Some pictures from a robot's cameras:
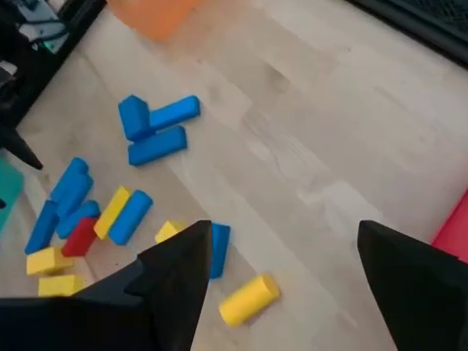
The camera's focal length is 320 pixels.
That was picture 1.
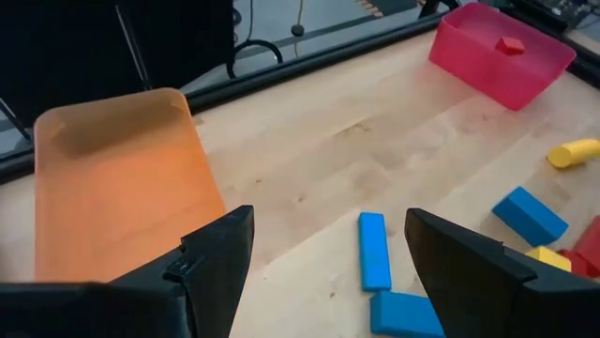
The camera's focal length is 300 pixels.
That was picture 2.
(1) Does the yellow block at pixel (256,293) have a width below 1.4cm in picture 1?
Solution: no
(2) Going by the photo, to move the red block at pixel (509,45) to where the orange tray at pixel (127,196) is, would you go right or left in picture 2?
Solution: left
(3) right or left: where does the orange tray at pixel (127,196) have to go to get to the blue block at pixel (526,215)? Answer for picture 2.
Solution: right
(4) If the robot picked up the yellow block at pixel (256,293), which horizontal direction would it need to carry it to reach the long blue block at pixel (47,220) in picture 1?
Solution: left
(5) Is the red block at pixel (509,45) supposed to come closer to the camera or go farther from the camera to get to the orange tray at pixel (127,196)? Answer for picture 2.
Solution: closer
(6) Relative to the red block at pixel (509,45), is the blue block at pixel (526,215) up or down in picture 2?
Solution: down
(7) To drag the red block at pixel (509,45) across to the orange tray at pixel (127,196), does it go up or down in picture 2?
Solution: down
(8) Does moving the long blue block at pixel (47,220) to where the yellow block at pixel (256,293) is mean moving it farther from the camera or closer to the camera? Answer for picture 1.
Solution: closer
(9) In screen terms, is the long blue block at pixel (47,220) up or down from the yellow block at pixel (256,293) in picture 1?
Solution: up
